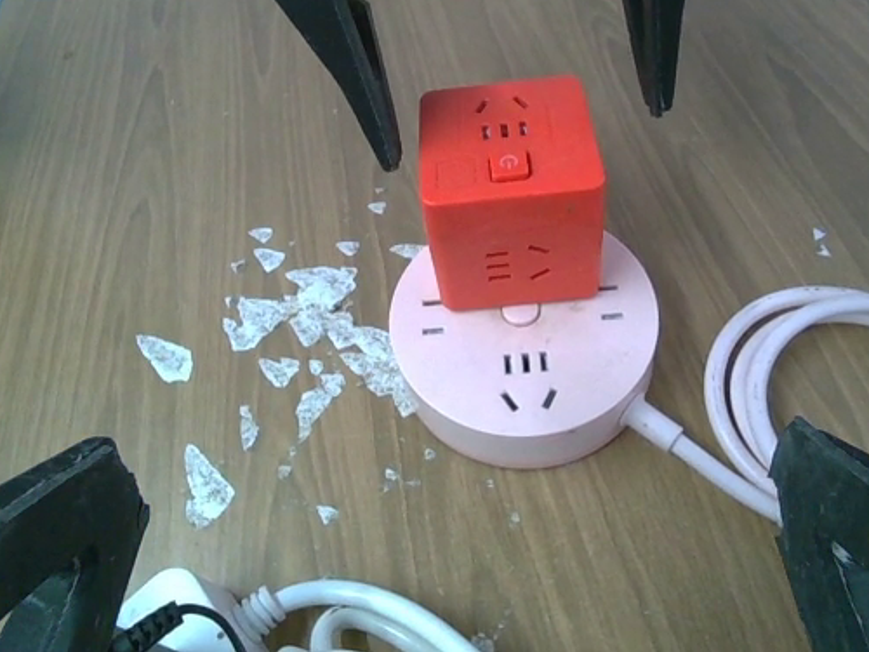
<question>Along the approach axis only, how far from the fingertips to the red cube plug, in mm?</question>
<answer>123 millimeters</answer>
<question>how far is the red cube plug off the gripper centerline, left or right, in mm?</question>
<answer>right by 18 millimeters</answer>
